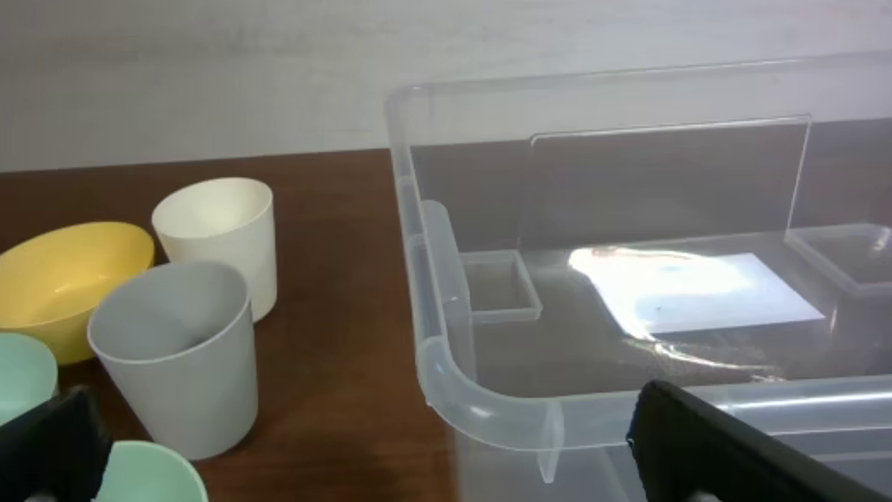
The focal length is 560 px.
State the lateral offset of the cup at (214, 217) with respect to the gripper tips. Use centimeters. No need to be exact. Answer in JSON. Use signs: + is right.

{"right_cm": -11}

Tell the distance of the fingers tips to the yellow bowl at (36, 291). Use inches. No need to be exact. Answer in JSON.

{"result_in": 15}

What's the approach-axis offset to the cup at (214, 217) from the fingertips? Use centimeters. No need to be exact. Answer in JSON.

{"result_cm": 27}

